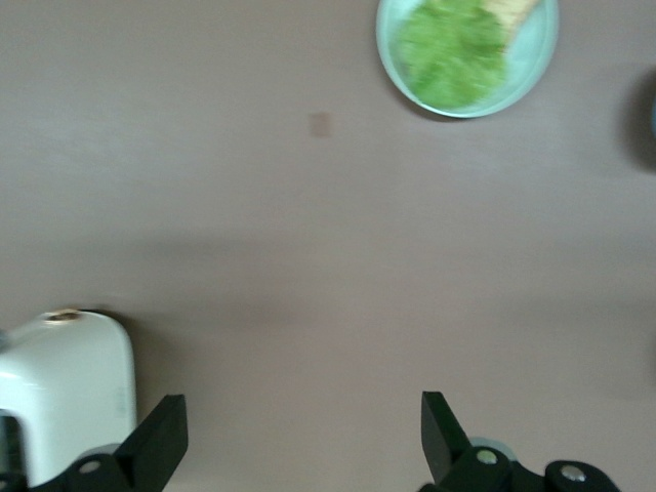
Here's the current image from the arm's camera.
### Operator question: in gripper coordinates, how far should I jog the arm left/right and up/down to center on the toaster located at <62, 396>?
Left: 28.1 centimeters; down: 11.8 centimeters.

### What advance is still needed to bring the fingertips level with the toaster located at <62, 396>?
25.1 centimeters.

